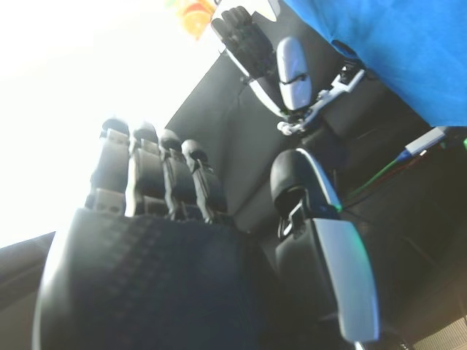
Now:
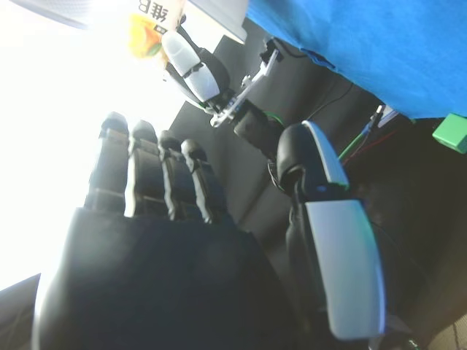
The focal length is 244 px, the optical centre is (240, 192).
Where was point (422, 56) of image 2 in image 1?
out of view
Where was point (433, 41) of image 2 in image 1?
out of view
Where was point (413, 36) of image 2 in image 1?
out of view
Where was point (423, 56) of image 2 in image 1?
out of view
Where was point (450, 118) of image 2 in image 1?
out of view
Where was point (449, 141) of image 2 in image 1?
out of view
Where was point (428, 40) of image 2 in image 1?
out of view
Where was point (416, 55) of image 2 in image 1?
out of view
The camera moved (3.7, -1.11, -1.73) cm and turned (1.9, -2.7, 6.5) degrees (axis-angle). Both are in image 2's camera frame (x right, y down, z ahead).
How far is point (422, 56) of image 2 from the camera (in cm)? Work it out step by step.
In image 1: out of view, so can't triangulate
Depth by eye ≈ 19.2 cm
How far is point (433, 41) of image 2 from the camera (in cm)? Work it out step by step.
In image 1: out of view, so can't triangulate
Depth by eye ≈ 16.2 cm
